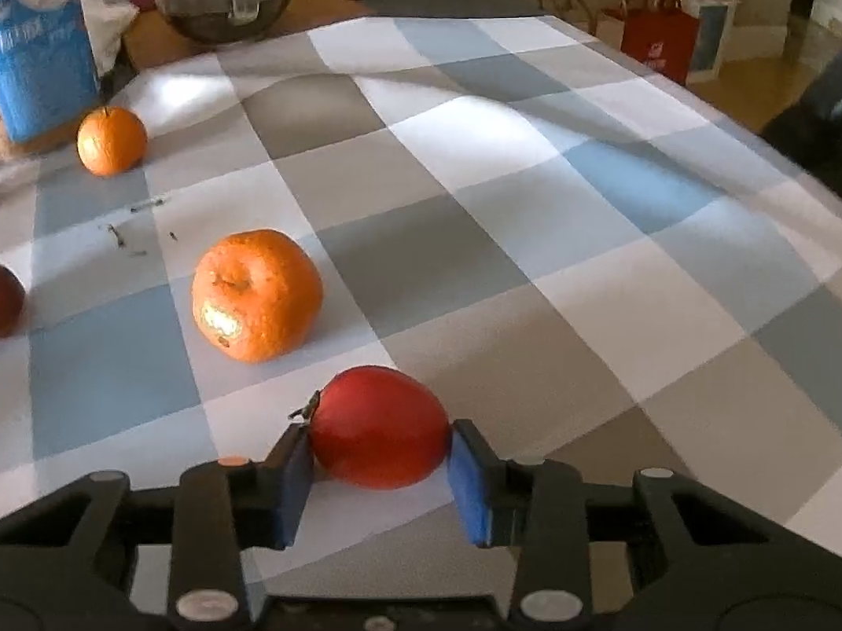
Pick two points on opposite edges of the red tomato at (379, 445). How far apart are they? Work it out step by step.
Actual size ~ 2.9 cm
Opposite edges: (379, 366), (379, 490)
Apparent size = 490 - 366 = 124 px
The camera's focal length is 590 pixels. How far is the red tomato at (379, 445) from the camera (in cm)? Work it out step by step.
Distance = focal length * actual size / apparent size = 590 * 2.9 / 124 = 13.8 cm
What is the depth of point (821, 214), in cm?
24.6
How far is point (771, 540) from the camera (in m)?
0.060
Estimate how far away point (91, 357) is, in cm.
19.9
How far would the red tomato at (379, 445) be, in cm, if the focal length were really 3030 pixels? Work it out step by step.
Distance = focal length * actual size / apparent size = 3030 * 2.9 / 124 = 70.9 cm
